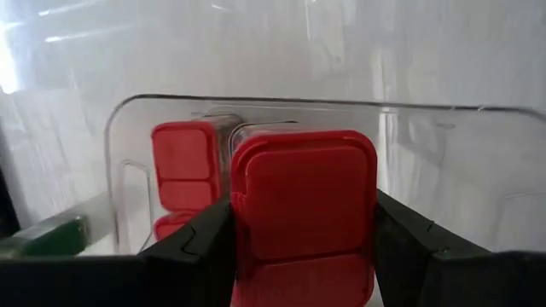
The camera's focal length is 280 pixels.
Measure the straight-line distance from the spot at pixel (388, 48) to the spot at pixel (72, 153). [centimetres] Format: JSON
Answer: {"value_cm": 34.2}
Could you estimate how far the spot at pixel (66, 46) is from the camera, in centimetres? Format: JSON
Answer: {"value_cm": 27.9}
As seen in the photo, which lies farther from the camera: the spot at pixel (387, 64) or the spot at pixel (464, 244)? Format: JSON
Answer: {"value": "spot at pixel (387, 64)"}
